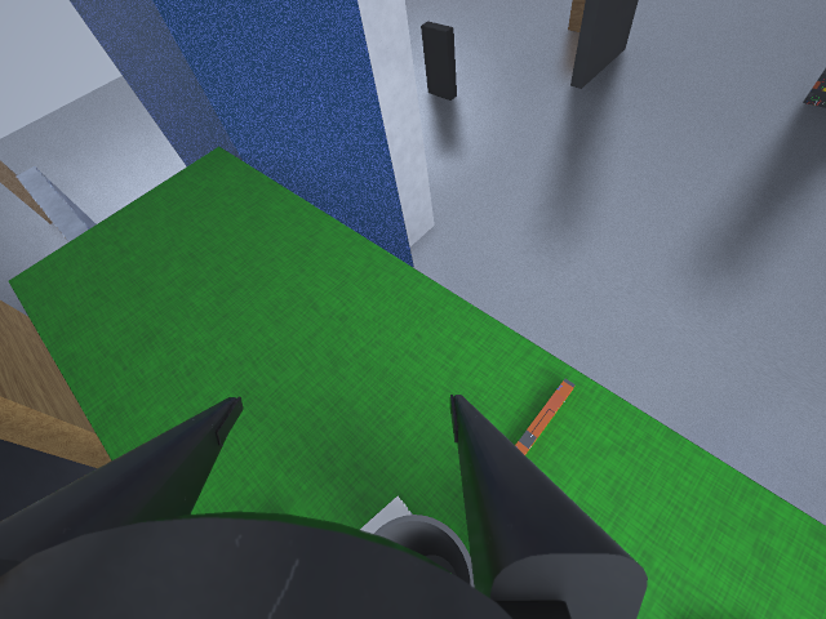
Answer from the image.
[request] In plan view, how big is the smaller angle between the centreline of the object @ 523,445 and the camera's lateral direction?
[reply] 48 degrees.
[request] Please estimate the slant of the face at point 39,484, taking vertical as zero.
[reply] 0 degrees.
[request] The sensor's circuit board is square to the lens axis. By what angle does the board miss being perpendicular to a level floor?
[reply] 55 degrees.
